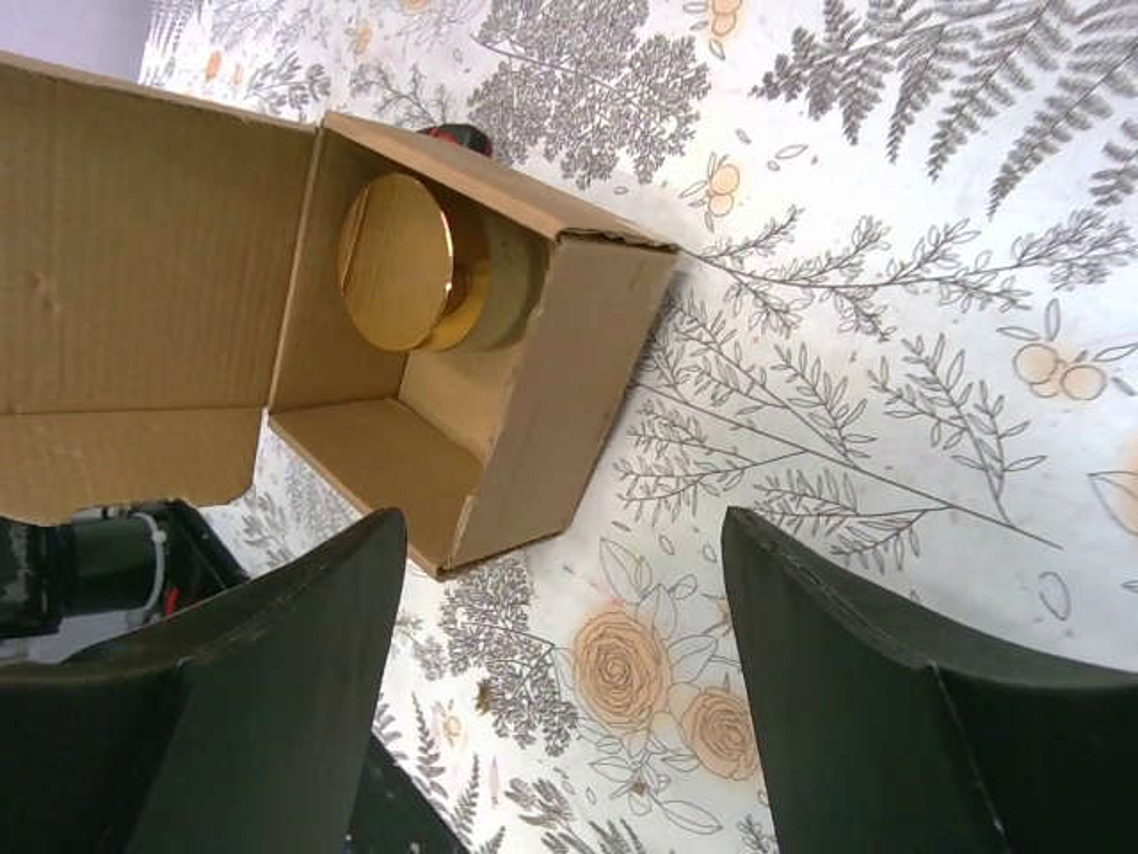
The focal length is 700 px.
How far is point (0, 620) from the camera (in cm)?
37.1
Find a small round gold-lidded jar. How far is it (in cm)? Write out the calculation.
Pixel: (420, 258)
Edges: (342, 233), (516, 320)
Size in pixels = √((516 − 342)² + (320 − 233)²) = 195 px
True size ≈ 6.3 cm
Distance = focal length × true size / size in pixels = 700 × 6.3 / 195 = 22.6 cm
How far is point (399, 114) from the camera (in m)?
0.335
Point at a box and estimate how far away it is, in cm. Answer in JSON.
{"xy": [171, 303], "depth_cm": 21.0}
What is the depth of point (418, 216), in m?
0.209
